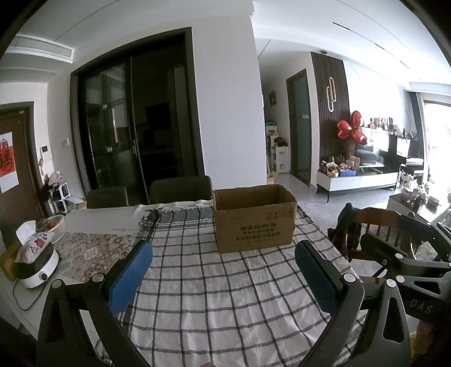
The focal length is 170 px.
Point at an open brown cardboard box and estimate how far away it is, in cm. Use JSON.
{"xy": [254, 223], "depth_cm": 46.0}
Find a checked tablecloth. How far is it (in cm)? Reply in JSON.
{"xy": [220, 296], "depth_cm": 35.1}
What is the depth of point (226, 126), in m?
1.482
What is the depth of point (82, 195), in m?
1.631
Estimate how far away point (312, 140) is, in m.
2.495
